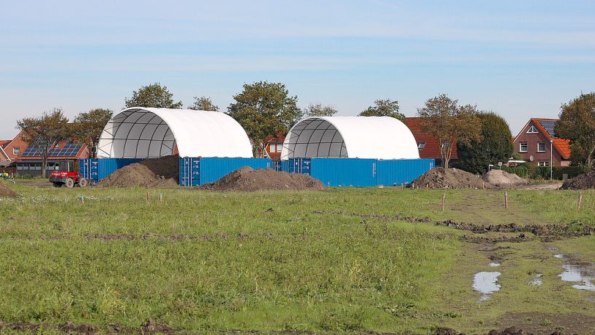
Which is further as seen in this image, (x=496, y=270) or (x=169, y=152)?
(x=169, y=152)

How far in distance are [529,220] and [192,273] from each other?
18.8 meters

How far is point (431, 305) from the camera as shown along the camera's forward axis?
45.6 feet

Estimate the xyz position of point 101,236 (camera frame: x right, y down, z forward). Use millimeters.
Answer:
(-5657, 1984, 21962)

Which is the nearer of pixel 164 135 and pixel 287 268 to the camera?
pixel 287 268

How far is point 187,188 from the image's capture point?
52455 millimetres

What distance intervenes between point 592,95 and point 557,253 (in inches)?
2314

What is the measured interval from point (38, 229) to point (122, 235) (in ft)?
9.94

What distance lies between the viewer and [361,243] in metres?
21.0

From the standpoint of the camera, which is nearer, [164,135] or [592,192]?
[592,192]

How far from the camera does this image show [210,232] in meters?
23.2

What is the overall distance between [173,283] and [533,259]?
997 cm

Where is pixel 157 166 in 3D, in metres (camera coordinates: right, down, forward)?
(-10.88, -0.12, 59.13)

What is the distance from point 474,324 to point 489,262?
7.44 meters

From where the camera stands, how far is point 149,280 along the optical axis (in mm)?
15223

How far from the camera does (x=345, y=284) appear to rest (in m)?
15.0

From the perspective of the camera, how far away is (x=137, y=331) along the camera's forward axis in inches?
453

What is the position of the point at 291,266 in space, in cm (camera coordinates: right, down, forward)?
(-13, 220, 1690)

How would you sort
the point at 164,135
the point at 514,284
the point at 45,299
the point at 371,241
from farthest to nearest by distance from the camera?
the point at 164,135
the point at 371,241
the point at 514,284
the point at 45,299

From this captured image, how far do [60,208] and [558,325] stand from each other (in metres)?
23.2

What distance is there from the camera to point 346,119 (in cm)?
7038

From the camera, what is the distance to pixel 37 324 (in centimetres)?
1176

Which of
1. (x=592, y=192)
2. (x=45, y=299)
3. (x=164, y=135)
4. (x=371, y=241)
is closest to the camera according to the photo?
(x=45, y=299)
